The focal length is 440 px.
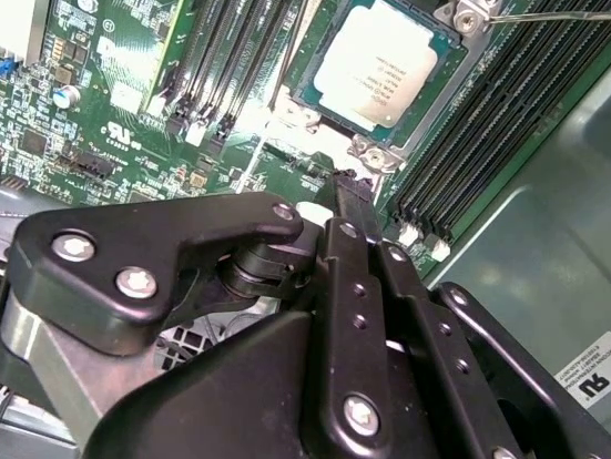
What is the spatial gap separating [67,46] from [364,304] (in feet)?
0.610

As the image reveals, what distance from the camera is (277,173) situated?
22.6 cm

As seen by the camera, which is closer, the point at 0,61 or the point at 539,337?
the point at 539,337

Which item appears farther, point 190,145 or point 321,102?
point 190,145

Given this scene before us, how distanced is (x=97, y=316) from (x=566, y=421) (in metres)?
0.092

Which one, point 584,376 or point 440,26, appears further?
point 440,26

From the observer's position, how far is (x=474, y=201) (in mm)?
225

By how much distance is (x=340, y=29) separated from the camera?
0.179 m

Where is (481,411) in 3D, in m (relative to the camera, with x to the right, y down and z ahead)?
(0.030, 0.031, 0.074)

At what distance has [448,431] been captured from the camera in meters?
0.072

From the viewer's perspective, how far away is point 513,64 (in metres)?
0.190

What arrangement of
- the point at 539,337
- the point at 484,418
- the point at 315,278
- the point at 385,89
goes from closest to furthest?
the point at 484,418
the point at 315,278
the point at 539,337
the point at 385,89

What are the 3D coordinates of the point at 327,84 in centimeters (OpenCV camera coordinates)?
(1.0, -6.4, 19.2)

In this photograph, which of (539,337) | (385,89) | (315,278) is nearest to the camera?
(315,278)

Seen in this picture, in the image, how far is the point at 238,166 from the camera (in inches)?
8.85

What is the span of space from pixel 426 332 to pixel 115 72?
184 millimetres

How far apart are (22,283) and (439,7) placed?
0.590 feet

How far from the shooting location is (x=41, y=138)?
22.1 centimetres

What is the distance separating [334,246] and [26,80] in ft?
0.604

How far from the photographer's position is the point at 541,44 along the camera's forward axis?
0.185 m

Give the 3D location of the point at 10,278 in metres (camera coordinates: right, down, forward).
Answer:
(-0.047, 0.008, 0.070)

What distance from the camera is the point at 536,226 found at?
195 mm

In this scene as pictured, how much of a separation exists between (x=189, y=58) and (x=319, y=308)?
148mm
